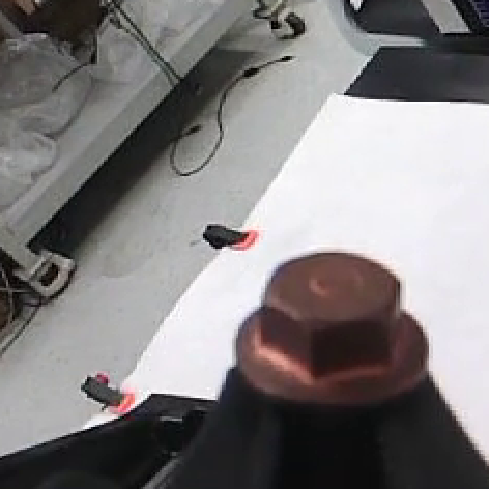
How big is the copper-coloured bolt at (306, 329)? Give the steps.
True size ~ 1.9 cm
Opposite edges: (241, 329), (421, 329)
Apparent size = 421 - 241 = 180 px
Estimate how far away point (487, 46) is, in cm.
88.5
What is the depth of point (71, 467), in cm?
24.7
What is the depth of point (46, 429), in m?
2.122
